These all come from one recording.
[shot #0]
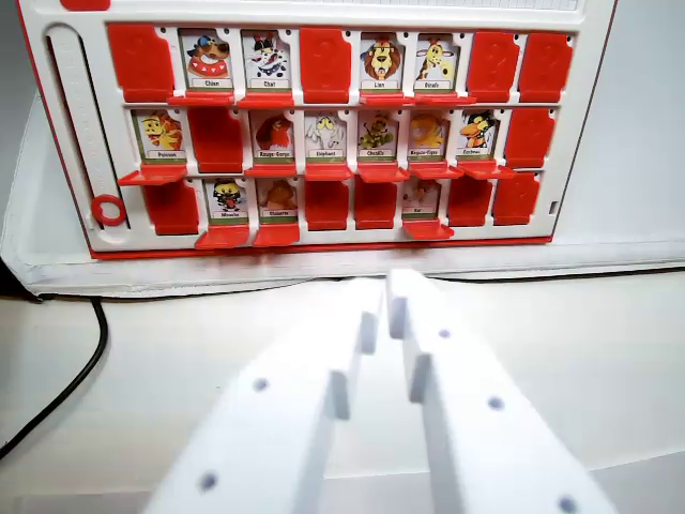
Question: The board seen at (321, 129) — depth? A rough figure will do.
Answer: The depth is 23 cm.

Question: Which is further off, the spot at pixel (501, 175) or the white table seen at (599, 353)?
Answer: My answer is the white table seen at (599, 353).

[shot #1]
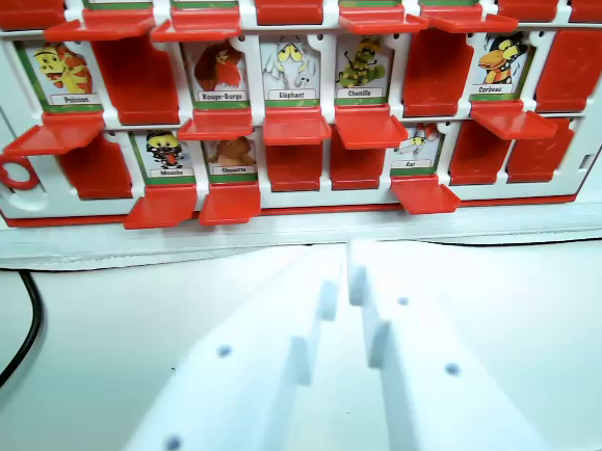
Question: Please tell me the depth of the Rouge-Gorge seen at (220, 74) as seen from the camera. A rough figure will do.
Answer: About 16 cm from the camera.

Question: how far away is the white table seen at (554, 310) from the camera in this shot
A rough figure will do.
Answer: Roughly 22 cm from the viewpoint.

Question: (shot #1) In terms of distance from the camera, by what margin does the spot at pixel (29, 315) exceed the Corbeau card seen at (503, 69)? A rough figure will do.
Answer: by 4 cm

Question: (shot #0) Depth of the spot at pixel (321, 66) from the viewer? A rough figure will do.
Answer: 20 cm.

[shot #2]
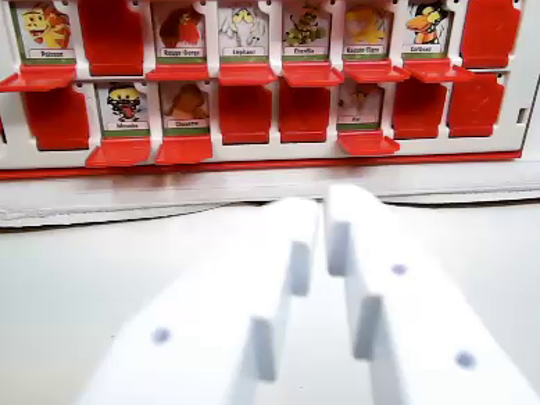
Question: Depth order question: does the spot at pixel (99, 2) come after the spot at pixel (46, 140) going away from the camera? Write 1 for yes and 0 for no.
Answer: 0

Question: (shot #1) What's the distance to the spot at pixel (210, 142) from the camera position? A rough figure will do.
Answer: I'd estimate 18 cm.

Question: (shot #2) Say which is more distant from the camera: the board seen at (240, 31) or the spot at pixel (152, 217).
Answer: Probably the spot at pixel (152, 217).

